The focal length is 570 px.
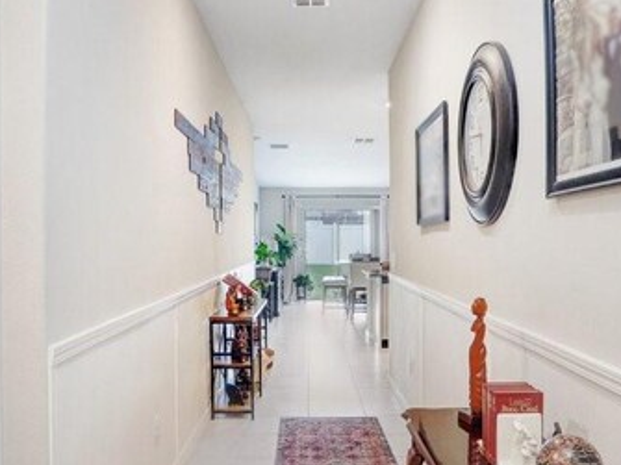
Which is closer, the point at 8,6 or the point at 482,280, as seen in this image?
the point at 8,6

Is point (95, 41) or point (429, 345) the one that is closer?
point (95, 41)

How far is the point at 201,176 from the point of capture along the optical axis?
3.90 meters

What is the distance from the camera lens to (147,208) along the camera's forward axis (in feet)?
8.56

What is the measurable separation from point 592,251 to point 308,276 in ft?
39.4

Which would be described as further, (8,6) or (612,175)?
(8,6)

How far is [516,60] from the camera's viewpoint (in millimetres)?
2045

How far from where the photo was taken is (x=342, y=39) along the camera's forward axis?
434 cm

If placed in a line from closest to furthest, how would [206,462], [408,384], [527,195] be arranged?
[527,195], [206,462], [408,384]

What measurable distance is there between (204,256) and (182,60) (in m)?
1.45

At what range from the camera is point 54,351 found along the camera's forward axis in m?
1.62

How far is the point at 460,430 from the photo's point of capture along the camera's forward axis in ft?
5.80

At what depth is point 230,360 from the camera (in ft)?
14.7

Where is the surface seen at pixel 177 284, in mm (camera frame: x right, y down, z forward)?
(-756, 295, 3227)

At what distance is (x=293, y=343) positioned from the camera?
7307mm

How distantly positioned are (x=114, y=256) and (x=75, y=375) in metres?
0.51

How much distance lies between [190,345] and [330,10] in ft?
7.69

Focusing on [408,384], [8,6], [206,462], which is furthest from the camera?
[408,384]

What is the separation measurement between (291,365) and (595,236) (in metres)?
4.77

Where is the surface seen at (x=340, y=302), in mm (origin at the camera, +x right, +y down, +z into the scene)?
(640, 1541, 12510)

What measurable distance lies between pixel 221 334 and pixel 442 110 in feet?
8.18

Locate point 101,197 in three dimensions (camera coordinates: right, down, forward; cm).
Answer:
(-74, -12, 202)

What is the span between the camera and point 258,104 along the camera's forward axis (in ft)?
20.5
